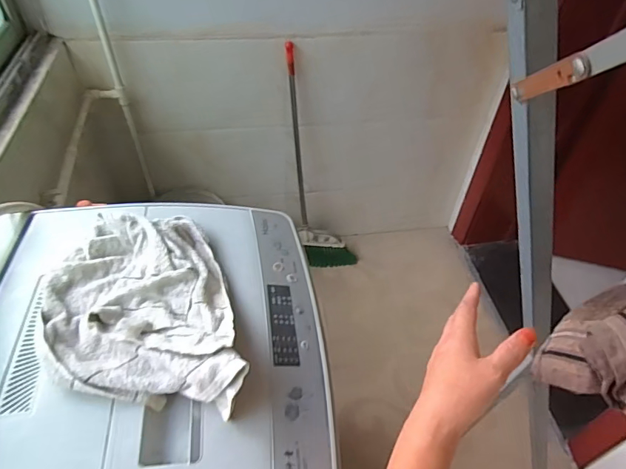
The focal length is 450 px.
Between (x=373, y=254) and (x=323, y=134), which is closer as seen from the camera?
(x=323, y=134)

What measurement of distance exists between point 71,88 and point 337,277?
1163mm

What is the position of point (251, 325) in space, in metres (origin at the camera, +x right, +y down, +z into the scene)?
(-0.082, 0.122, 0.598)

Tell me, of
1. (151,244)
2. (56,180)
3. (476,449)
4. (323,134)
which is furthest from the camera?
(323,134)

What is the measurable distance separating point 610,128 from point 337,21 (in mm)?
1019

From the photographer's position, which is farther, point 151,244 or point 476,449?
point 476,449

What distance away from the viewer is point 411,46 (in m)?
1.523

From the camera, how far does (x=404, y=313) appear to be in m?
1.852

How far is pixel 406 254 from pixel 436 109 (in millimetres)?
609

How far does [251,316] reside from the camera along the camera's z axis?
0.609m

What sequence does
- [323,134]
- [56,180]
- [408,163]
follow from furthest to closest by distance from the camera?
[408,163] > [323,134] > [56,180]

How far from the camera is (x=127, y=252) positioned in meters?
0.642

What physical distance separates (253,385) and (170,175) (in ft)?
4.216

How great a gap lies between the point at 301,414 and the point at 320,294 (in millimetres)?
1294

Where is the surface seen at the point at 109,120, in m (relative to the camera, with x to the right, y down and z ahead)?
(-0.663, -0.369, 1.448)

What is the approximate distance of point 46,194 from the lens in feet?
3.340

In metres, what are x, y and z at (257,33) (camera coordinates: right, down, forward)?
(-0.173, -0.624, 1.383)

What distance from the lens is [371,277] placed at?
1886 millimetres

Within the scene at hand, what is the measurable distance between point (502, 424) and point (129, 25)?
1.604 metres

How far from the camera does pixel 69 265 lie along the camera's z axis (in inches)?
23.97

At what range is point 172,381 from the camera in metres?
0.501

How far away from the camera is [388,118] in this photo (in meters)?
1.687

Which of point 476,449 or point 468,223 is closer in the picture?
point 476,449
